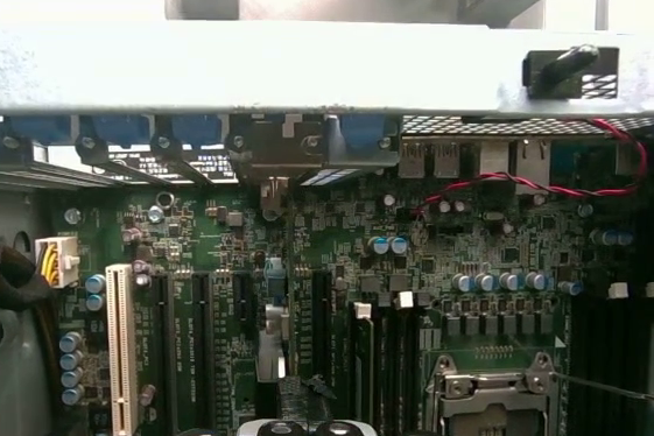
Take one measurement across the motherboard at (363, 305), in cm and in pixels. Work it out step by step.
True size ≈ 27.3 cm
Opposite edges: (60, 298), (569, 311)
Apparent size = √((569 − 60)² + (311 − 298)²) = 509 px
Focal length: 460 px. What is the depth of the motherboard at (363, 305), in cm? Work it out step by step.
Distance = focal length × true size ÷ apparent size = 460 × 27.3 ÷ 509 = 24.7 cm
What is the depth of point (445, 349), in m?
0.248
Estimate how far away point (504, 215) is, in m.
0.244
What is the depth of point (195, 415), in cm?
24.3
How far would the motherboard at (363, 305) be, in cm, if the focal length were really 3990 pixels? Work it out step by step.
Distance = focal length × true size ÷ apparent size = 3990 × 27.3 ÷ 509 = 214.0 cm
